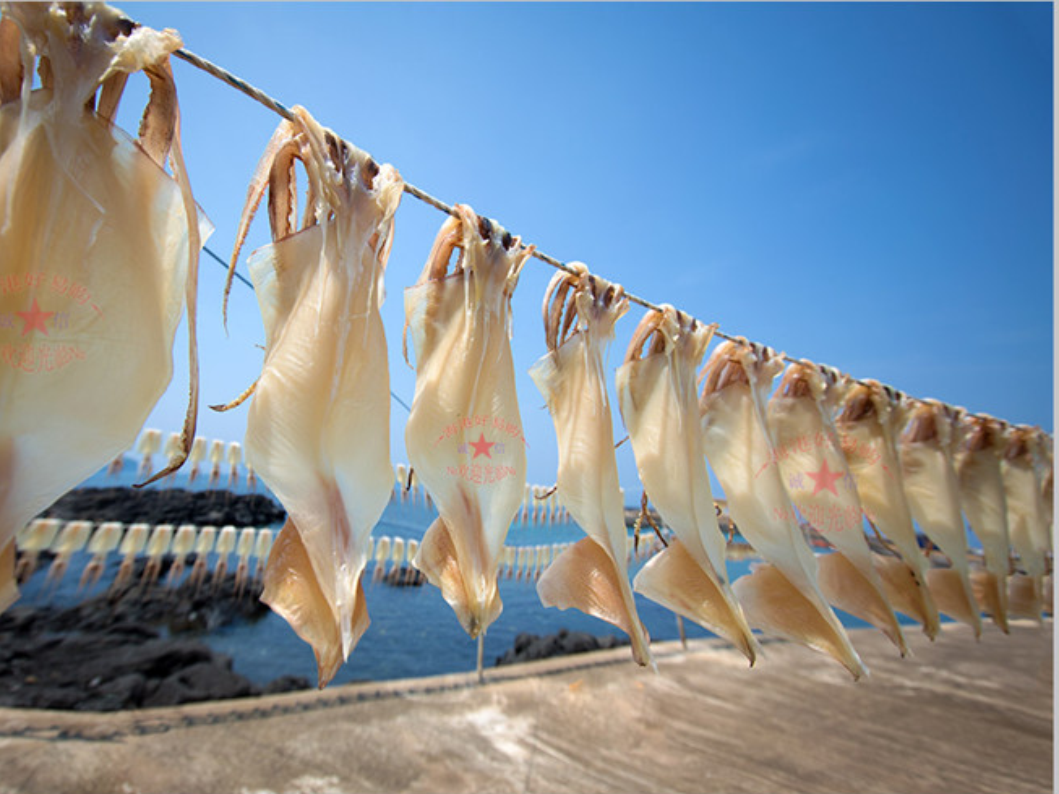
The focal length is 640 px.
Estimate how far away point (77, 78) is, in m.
0.40
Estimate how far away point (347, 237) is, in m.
0.46
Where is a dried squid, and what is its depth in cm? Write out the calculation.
Position in the image: (320, 375)
Edge pixels: (300, 107), (320, 686)
Size in the image = √((320 - 300)² + (686 - 107)²) = 579 px
Physical size ≈ 40.0 cm
Distance from the camera = focal length × physical size / size in the image = 640 × 40.0 / 579 = 44.2 cm
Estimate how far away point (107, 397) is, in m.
0.39
